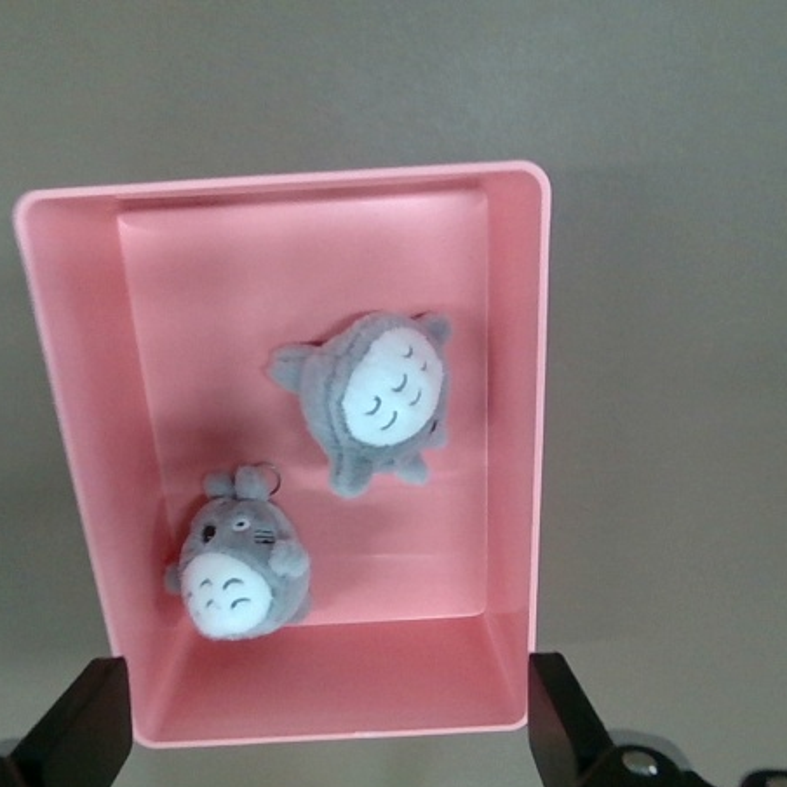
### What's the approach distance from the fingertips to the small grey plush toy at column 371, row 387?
19.9 cm

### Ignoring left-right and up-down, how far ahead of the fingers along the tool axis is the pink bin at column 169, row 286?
26.1 cm

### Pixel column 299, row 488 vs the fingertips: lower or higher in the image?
Higher

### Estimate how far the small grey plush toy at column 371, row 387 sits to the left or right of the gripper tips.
Right: 1.2 cm

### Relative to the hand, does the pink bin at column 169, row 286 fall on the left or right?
Left

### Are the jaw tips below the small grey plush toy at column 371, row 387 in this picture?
Yes

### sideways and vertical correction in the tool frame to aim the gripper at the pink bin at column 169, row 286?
Left: 11.0 cm, up: 11.2 cm

